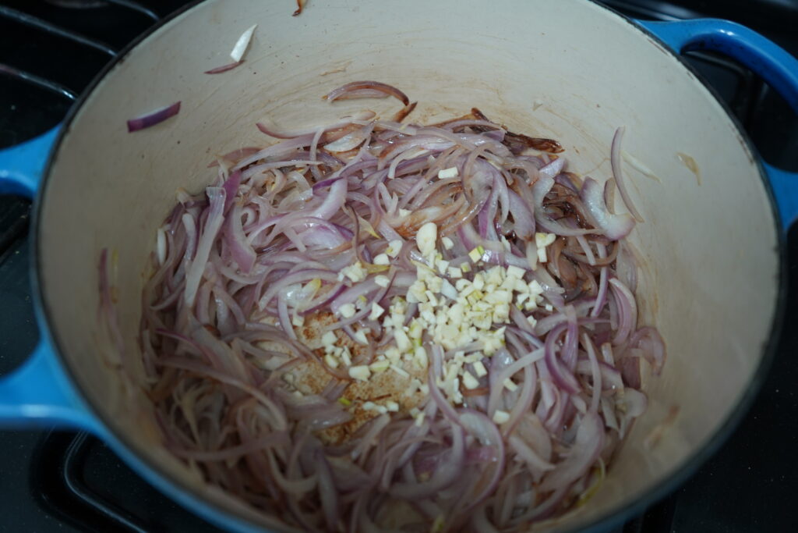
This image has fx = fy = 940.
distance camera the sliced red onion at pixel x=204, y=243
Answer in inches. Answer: Estimated at 14.0in.
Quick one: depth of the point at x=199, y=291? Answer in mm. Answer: It's about 351mm away.
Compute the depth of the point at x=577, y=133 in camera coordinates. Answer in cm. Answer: I'd say 37.9cm.
